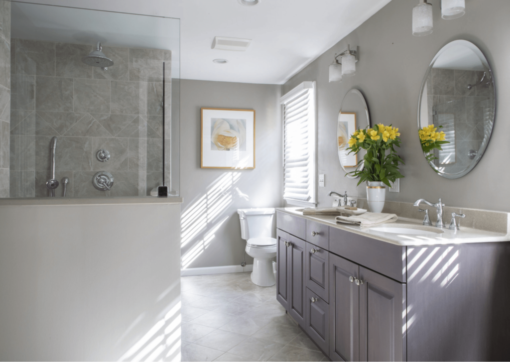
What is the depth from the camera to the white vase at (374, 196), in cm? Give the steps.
Opposite edges: (376, 181), (375, 212)
Real size parallel to the image plane: about 19.7 cm
Size in pixels = sqrt((376 - 375)^2 + (212 - 181)^2) = 31 px
Focal length: about 330 px
Distance from the camera = focal length * real size / size in pixels = 330 * 19.7 / 31 = 209.7 cm
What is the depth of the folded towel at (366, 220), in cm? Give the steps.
Opposite edges: (337, 222), (396, 215)
Real size parallel to the image plane: about 33.5 cm
Size in pixels = sqrt((396 - 337)^2 + (222 - 215)^2) = 59 px
Distance from the camera = focal length * real size / size in pixels = 330 * 33.5 / 59 = 187.4 cm
